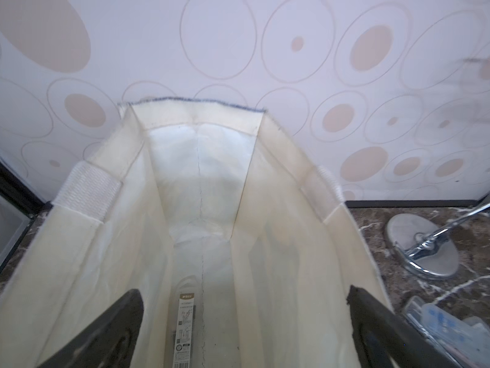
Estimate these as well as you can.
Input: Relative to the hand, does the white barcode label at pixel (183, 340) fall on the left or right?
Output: left
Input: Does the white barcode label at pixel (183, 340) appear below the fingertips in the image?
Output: yes
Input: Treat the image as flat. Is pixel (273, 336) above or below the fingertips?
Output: below
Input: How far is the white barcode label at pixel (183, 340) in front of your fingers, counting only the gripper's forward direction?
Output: 118 mm
